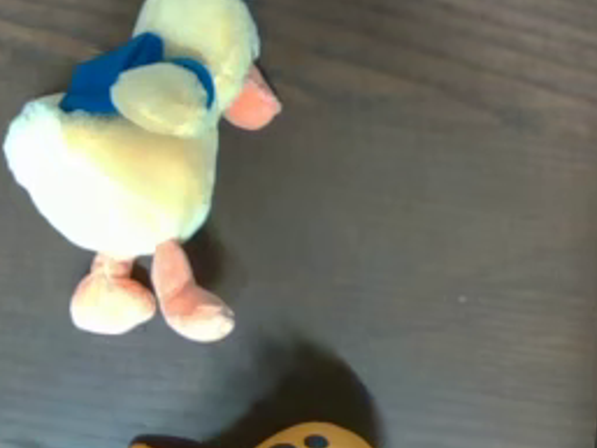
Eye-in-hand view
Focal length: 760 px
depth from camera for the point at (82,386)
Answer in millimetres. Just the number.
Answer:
315
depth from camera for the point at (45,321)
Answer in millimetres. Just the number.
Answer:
317
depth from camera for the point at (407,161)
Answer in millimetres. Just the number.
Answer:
343
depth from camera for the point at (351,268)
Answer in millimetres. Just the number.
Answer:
334
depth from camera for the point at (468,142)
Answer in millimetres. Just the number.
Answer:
347
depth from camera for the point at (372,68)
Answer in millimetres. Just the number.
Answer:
346
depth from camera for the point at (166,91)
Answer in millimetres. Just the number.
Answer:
254
